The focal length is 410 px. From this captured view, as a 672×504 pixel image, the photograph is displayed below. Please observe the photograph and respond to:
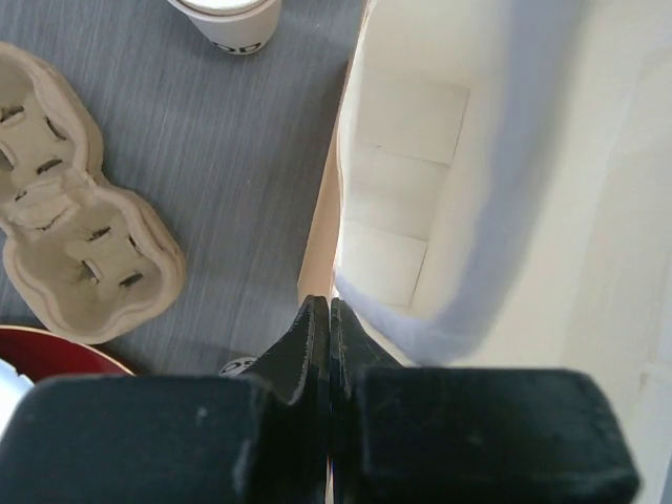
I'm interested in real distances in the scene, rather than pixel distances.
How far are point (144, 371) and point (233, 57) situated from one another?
29.0 centimetres

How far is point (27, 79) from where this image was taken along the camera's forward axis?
0.919 ft

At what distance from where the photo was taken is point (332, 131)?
366 millimetres

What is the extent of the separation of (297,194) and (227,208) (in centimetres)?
6.3

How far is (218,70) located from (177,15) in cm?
5.3

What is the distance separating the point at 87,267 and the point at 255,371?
0.310 m

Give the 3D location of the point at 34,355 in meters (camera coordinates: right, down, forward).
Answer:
(-0.262, 0.087, 0.352)

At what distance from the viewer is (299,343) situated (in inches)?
3.84

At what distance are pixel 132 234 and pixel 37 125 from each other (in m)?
0.117

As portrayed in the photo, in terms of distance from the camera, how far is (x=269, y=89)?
354 mm

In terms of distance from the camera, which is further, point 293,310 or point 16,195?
point 293,310

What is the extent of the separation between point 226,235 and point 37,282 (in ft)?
0.473

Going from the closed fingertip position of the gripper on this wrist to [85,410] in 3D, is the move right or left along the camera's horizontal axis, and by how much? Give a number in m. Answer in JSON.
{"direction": "left", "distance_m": 0.016}

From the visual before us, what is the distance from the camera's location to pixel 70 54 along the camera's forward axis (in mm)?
330

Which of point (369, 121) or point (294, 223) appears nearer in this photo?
point (369, 121)

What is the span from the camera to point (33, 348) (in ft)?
1.146

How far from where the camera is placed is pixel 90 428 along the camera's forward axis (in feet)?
0.102

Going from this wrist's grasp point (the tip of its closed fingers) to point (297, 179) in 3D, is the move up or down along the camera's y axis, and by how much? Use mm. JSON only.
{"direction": "up", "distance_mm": 85}

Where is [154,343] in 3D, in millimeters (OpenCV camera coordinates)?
(-166, 82, 375)

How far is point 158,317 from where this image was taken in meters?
0.371

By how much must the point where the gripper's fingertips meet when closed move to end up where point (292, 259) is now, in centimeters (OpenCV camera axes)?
(-3.7, -1.3, 23.0)

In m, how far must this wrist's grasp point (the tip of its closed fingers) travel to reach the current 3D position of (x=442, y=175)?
0.228

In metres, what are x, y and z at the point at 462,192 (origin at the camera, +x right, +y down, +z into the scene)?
(0.099, -0.048, 0.324)

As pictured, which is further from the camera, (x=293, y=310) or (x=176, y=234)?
(x=293, y=310)

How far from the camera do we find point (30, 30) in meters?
0.324
